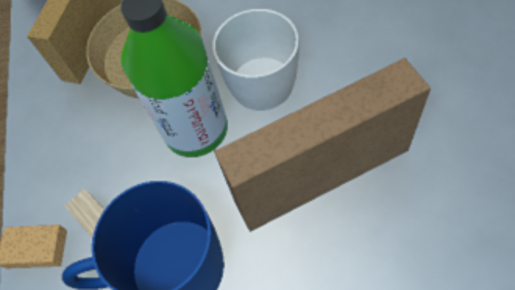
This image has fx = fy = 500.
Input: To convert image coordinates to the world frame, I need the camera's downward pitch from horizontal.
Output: 62 degrees
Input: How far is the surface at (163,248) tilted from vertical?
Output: 90 degrees
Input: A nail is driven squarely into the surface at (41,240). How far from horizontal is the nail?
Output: 90 degrees
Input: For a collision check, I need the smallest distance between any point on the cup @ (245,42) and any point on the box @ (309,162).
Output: 2.6 in
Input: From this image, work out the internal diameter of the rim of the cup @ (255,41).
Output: 3.0 in
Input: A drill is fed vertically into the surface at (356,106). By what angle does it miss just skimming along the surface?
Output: 90 degrees
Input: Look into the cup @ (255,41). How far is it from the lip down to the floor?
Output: 2.7 in
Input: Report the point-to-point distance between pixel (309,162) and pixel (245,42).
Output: 7.2 in
